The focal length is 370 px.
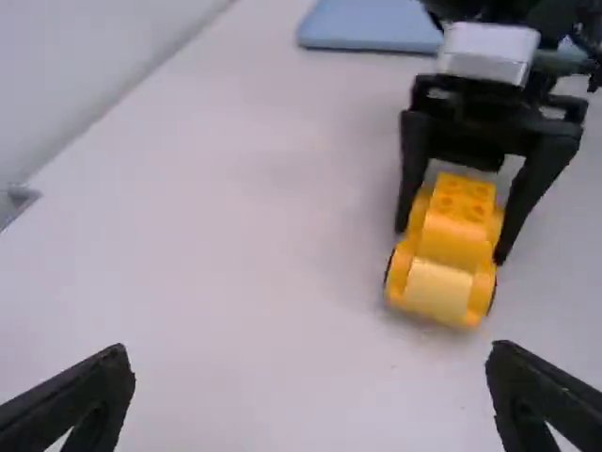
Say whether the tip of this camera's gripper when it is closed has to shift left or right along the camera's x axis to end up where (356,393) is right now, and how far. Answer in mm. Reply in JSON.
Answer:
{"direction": "right", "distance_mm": 26}

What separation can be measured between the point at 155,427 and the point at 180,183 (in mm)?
203

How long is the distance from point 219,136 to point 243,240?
5.79 inches

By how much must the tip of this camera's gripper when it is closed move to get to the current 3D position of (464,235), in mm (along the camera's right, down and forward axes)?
(80, -31, 95)

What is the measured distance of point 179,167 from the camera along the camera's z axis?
0.348 m

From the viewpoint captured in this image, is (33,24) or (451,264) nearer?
(451,264)

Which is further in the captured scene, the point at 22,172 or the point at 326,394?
the point at 22,172

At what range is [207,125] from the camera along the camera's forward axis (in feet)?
1.284

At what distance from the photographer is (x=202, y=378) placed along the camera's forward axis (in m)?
0.215

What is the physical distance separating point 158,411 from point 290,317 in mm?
91

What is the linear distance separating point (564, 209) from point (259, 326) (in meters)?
0.247

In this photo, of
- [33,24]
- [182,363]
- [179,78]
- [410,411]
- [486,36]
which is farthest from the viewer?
[179,78]

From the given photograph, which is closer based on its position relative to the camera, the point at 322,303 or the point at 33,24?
the point at 322,303

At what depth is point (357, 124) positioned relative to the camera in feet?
1.224

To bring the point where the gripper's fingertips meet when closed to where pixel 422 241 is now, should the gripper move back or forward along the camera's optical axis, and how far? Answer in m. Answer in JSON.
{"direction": "forward", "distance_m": 0.103}

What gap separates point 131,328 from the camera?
0.240 meters

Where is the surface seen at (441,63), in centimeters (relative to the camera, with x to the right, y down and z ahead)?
(6.6, -8.3, 18.3)

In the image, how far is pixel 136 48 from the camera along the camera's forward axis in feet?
1.555

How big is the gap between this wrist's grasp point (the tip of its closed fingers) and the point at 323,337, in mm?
136

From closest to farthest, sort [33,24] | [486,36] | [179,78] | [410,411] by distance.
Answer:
[486,36], [410,411], [33,24], [179,78]

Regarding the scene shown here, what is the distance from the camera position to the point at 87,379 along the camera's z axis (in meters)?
0.076

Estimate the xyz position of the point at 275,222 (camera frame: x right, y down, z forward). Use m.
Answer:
(-0.027, -0.005, 0.293)

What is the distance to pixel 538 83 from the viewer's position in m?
0.215

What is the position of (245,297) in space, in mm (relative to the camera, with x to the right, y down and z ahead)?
(-43, 46, 249)

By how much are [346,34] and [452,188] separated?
1.224 ft

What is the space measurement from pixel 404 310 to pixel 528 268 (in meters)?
0.093

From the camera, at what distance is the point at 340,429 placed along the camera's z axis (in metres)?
0.192
